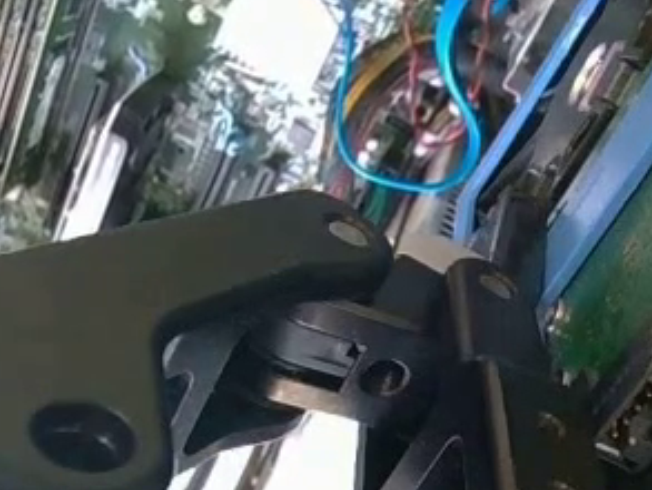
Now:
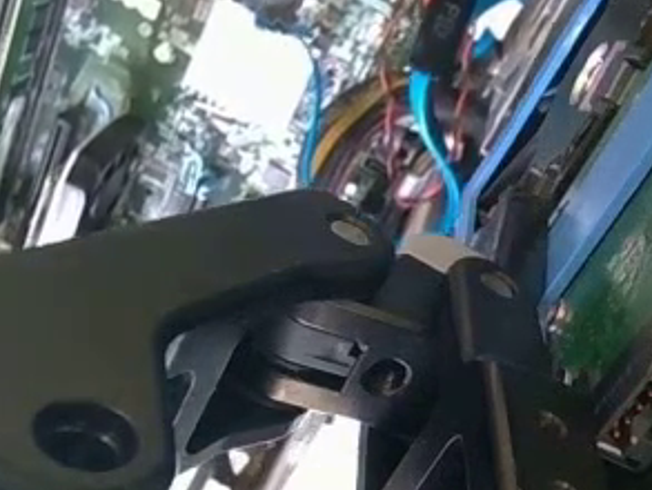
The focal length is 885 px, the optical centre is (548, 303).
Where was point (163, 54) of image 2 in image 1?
[196, 16]
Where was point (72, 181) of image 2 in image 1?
[116, 131]
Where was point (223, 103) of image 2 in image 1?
[252, 64]
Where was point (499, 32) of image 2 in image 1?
out of view
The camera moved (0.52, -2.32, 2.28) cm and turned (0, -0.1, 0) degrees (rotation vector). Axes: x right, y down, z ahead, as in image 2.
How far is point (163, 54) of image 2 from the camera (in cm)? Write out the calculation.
Same point in image 1: (196, 16)
Lens distortion: small
With the camera's turn undone = (196, 16) rotated by (0, 0.1, 0) degrees = (198, 16)
Shift in y = 16 − 54 = -38 px
Pixels from centre = 16 − 303 = -287 px
Depth = (focal length × move down − pixels from centre × move ahead) ÷ shift = (885 × (-2.32) − (-287) × 2.28) ÷ (-38) = (-2053.2 − (-654.36)) ÷ (-38) = -1398.84 ÷ (-38) = 36.8 cm
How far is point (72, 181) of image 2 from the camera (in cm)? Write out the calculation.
Same point in image 1: (116, 131)
Lens distortion: small
With the camera's turn undone = (116, 131) rotated by (0, 0.1, 0) degrees = (118, 131)
Shift in y = 131 − 181 = -50 px
Pixels from centre = 131 − 303 = -172 px
Depth = (focal length × move down − pixels from centre × move ahead) ÷ shift = (885 × (-2.32) − (-172) × 2.28) ÷ (-50) = (-2053.2 − (-392.16)) ÷ (-50) = -1661.04 ÷ (-50) = 33.2 cm
